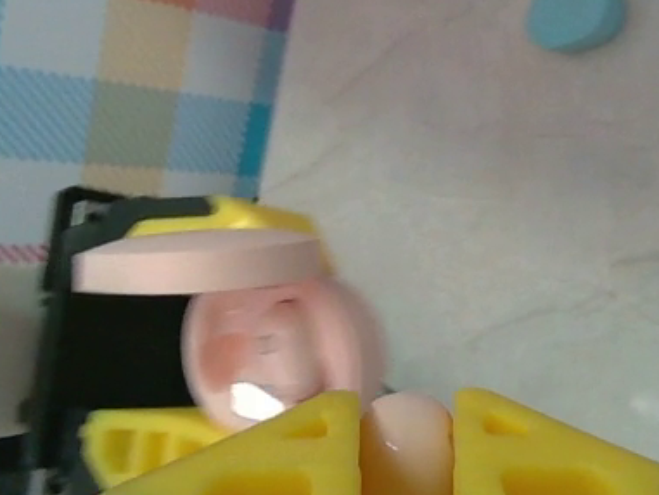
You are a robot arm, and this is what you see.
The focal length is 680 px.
[request] Is the open case at pixel <277, 350> at a distance of less than 10 cm from the tips of the gripper fingers?
[reply] yes
